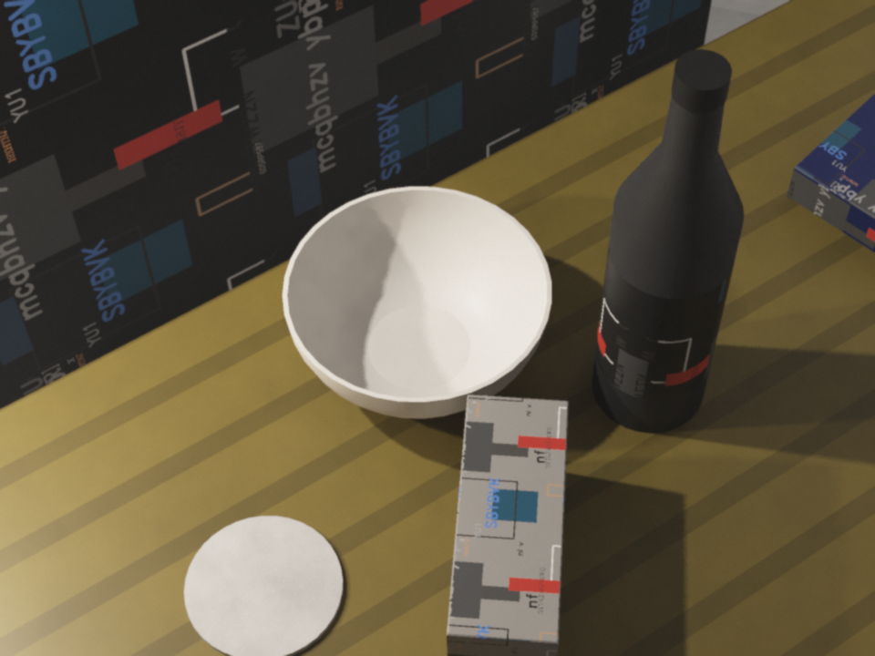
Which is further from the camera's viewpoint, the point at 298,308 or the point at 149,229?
the point at 149,229

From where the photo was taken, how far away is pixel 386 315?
110.8cm

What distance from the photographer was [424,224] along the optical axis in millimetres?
1107

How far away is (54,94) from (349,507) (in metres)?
0.45

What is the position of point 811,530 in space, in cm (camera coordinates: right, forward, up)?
(23.9, 101.0, -12.9)

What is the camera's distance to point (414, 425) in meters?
1.06

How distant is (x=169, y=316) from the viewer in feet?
5.04

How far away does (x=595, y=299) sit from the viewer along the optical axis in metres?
1.12

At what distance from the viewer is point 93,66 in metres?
1.25

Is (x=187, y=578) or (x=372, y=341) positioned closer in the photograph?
(x=187, y=578)

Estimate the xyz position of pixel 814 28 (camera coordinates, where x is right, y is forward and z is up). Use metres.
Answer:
(0.303, 1.274, 0.241)

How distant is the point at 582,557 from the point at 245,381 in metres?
0.26

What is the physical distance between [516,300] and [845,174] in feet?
0.86

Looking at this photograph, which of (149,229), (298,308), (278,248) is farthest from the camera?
(278,248)

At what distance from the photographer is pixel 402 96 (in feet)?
4.94

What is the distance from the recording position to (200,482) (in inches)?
40.79

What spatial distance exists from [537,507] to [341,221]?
26.9 centimetres
